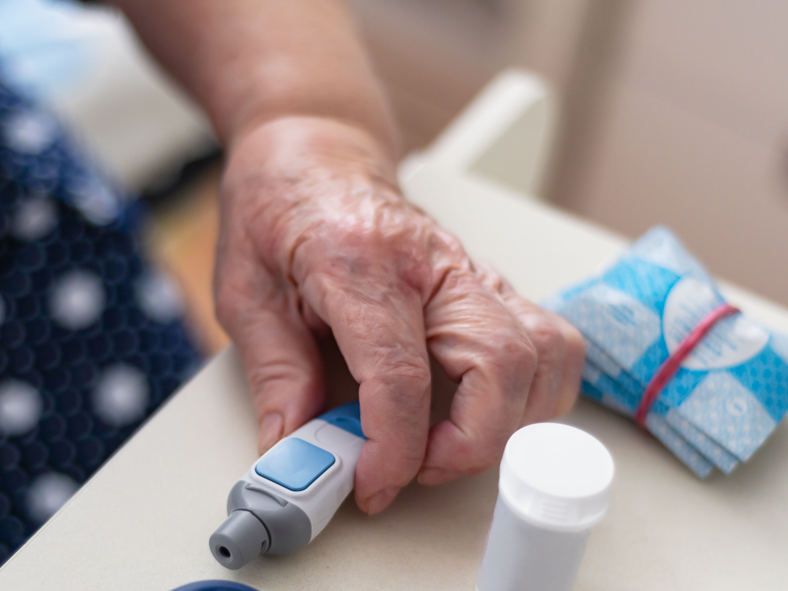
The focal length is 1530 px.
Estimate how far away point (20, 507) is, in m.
0.54
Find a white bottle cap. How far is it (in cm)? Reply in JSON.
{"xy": [556, 476], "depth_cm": 37.1}
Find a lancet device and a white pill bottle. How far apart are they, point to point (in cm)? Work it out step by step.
Lancet device: pixel (291, 489), depth ≈ 39.8 cm
White pill bottle: pixel (542, 523), depth ≈ 37.0 cm
Gap in the image plane ≈ 6.1 cm
Depth gap = 39.8 - 37.0 = 2.8 cm
Total distance = √(gap in the image plane² + depth gap²) = √(6.1² + 2.8²) = 6.7 cm
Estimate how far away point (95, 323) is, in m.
0.57
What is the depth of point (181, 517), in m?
0.41
